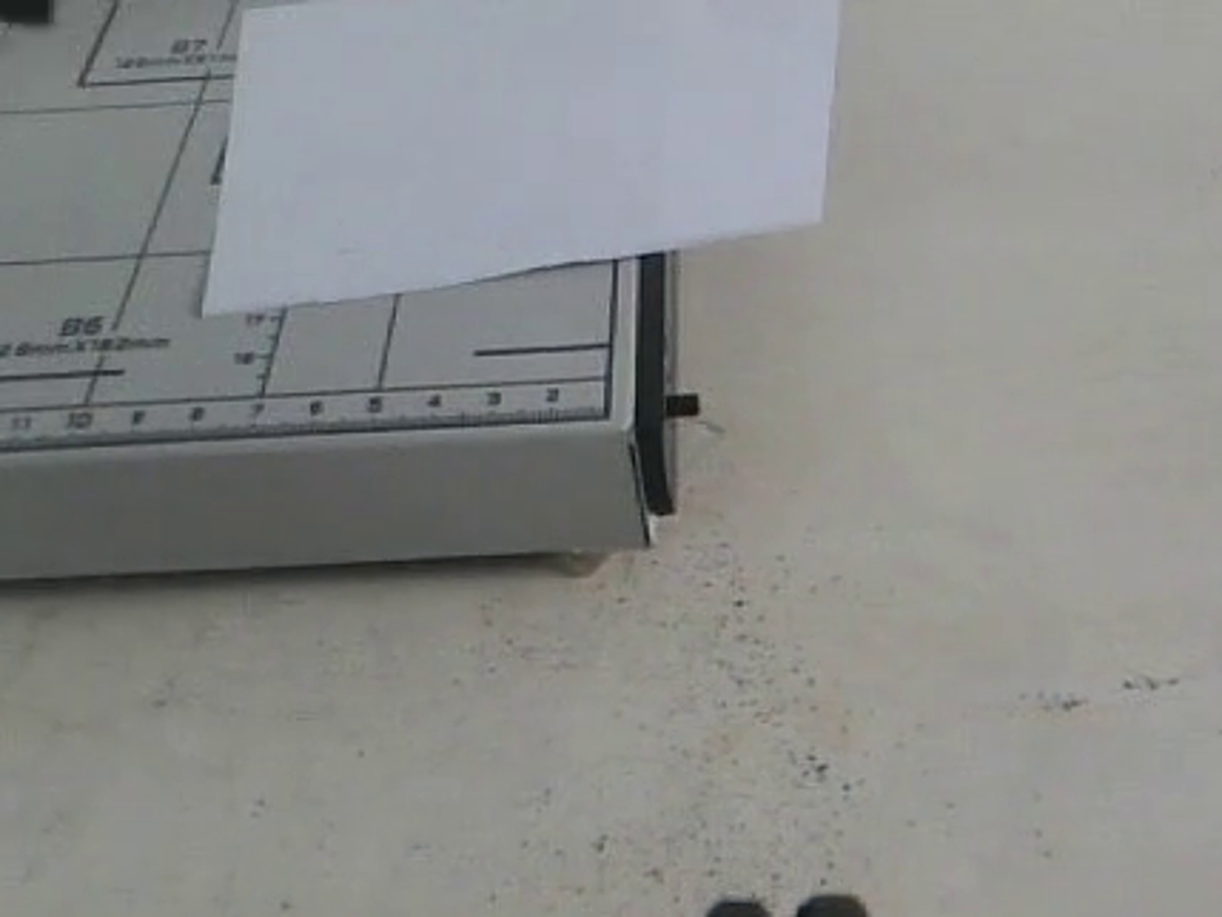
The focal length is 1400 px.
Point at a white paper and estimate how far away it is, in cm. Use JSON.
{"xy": [420, 143], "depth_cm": 28.4}
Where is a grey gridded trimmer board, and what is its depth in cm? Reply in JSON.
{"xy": [78, 425], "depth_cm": 23.9}
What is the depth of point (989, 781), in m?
0.23
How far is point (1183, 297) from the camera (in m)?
0.30
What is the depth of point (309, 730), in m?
0.24
